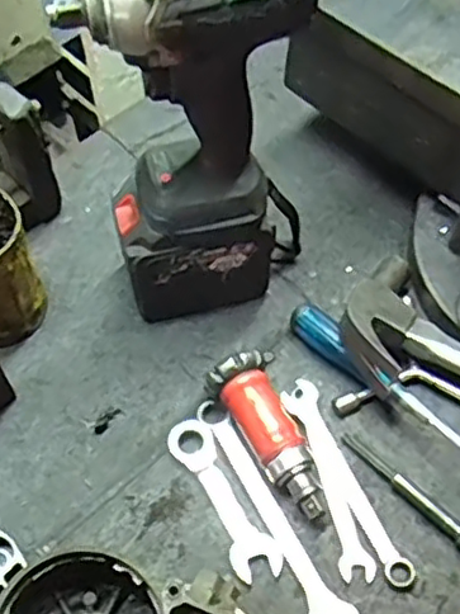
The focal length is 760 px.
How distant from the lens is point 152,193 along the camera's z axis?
54.8 cm

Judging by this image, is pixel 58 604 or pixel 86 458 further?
pixel 86 458

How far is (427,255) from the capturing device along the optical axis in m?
0.64

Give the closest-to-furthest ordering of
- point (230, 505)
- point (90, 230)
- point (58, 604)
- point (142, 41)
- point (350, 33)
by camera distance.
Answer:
1. point (58, 604)
2. point (142, 41)
3. point (230, 505)
4. point (350, 33)
5. point (90, 230)

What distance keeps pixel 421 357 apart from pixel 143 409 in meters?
0.22

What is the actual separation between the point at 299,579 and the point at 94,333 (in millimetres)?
261

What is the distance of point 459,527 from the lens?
1.743 ft

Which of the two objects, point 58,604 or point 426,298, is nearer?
point 58,604

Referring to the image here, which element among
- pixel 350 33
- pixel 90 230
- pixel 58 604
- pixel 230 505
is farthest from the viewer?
pixel 90 230

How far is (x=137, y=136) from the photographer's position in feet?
2.48

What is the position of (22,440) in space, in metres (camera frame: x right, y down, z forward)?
(-0.162, 0.104, 0.583)

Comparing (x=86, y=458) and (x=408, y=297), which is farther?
(x=408, y=297)

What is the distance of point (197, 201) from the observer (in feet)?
1.80

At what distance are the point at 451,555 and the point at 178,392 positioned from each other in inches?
9.41

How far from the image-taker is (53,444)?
0.58 m

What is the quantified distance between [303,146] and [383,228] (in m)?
0.13

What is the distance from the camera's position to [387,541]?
534 mm

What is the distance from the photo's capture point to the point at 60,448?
0.58 meters

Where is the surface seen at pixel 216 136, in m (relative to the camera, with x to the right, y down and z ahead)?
(-0.010, -0.116, 0.538)

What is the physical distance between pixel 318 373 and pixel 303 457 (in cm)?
9.2

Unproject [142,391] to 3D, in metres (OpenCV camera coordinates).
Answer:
(-0.070, 0.068, 0.604)

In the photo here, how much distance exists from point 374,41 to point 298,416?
0.29 m

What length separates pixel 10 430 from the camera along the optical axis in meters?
0.59
